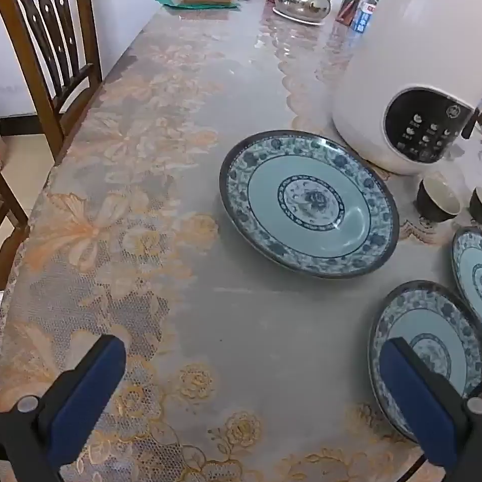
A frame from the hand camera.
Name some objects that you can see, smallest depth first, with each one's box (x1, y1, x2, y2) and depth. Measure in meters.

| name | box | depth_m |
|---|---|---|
| blue floral plate | [219, 130, 399, 278] | 0.283 |
| small black cup | [416, 177, 461, 222] | 0.286 |

